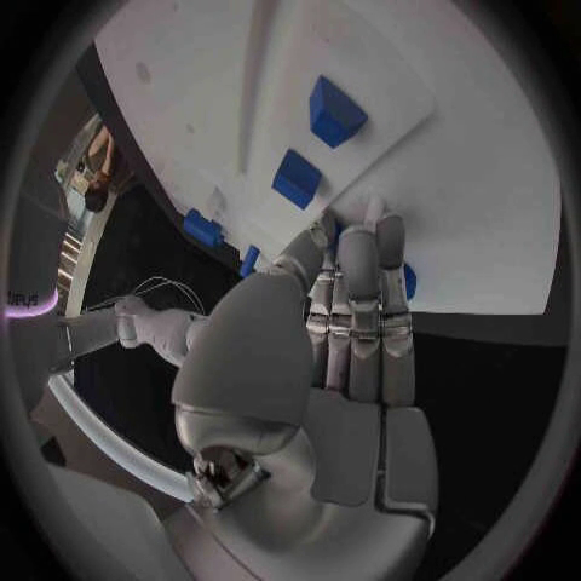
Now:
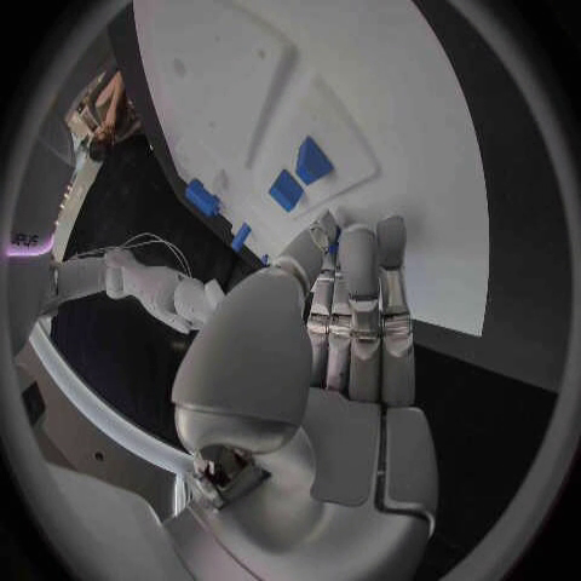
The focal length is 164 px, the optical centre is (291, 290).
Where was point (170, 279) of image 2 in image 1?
[182, 320]
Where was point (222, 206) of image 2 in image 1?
[224, 232]
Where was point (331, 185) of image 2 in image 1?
[363, 150]
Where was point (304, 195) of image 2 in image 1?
[323, 181]
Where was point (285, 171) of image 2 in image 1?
[290, 151]
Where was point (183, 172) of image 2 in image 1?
[179, 204]
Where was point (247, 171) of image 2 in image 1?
[243, 176]
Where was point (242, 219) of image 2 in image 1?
[248, 241]
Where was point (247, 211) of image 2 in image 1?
[252, 229]
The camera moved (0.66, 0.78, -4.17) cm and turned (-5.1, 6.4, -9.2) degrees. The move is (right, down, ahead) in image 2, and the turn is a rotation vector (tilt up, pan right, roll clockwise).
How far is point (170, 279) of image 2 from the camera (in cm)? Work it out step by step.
Same point in image 1: (182, 320)
Lens distortion: too large to triangulate
Estimated depth ≈ 33.9 cm
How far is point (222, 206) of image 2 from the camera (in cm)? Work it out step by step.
Same point in image 1: (224, 232)
Lens distortion: too large to triangulate
Estimated depth ≈ 27.1 cm
